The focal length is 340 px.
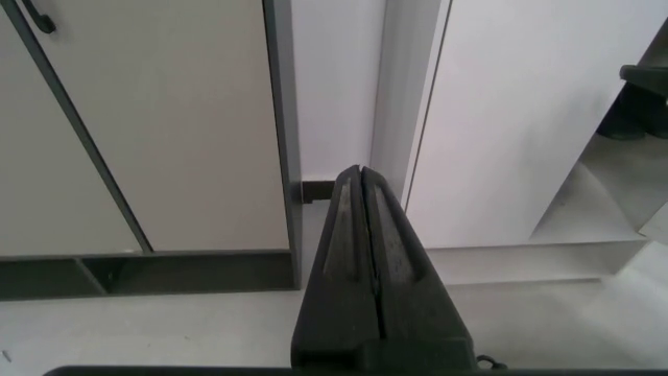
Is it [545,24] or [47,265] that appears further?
[47,265]

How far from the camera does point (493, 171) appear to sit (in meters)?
0.417

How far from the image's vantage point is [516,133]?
37.9 centimetres

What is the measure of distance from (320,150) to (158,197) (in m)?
0.318

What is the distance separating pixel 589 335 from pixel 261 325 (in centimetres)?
52.0

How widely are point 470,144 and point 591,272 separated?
39.2 centimetres

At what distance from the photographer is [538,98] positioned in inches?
13.84

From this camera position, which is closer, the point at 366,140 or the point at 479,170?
the point at 479,170

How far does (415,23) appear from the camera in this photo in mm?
352

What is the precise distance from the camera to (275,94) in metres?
0.337

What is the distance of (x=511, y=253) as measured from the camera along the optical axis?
0.601 meters

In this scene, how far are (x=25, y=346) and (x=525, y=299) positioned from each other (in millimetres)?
800

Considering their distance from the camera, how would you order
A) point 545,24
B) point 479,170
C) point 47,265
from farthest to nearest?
point 47,265, point 479,170, point 545,24

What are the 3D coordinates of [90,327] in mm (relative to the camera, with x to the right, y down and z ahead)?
(-383, 212, 535)

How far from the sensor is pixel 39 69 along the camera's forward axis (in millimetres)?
307

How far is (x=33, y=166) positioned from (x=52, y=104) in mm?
97

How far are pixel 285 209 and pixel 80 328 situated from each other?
397mm

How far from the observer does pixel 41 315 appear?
55.1cm

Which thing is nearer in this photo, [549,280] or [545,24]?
[545,24]

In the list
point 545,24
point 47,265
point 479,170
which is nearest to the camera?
point 545,24

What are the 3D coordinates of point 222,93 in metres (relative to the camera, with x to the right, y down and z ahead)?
(-0.106, -0.097, 0.332)

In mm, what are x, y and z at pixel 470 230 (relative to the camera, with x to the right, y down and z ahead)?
(200, 53, 491)

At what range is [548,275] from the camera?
57.7 cm
